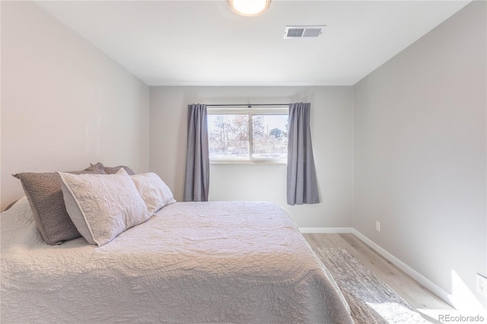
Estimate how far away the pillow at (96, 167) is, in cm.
165.3
